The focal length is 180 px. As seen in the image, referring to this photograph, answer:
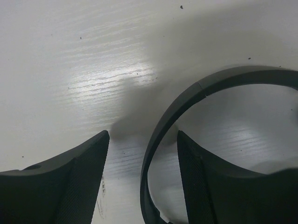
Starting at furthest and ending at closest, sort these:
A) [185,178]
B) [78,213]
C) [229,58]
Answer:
[229,58] → [185,178] → [78,213]

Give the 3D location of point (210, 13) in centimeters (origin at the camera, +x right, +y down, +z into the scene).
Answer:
(4.4, -7.0, 12.7)

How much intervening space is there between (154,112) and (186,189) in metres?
0.07

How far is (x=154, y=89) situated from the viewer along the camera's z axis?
0.14 meters

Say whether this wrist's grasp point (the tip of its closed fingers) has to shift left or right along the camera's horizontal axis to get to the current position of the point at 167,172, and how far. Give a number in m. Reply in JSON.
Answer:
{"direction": "right", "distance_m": 0.022}

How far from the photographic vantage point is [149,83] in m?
0.14

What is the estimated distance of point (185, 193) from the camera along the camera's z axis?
110 mm

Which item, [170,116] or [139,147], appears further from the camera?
[139,147]

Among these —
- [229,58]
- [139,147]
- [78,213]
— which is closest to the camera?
[78,213]

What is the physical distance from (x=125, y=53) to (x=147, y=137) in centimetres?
7.0

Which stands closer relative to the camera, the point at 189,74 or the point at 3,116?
the point at 189,74

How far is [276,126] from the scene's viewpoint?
143 millimetres

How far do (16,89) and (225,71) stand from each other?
0.17 meters

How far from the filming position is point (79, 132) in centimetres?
15.9

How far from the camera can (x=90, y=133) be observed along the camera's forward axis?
0.16m

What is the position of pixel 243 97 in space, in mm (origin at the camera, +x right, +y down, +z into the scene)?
(73, -13, 140)

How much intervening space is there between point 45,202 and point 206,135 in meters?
0.12

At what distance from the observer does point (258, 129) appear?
0.14m

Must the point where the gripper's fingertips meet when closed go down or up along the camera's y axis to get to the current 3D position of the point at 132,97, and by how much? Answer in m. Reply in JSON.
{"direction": "up", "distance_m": 0.029}

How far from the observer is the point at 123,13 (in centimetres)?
13.2

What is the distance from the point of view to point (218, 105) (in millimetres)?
143

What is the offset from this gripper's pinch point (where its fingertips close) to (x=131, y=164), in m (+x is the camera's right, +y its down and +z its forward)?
(-0.009, 0.028, 0.013)

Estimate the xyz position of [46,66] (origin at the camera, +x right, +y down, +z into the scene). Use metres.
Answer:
(-0.083, -0.038, 0.146)

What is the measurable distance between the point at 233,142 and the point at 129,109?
0.09 m

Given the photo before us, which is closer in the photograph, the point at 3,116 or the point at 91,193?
the point at 91,193

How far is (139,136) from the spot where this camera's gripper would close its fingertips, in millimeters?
7

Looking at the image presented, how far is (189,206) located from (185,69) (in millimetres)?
93
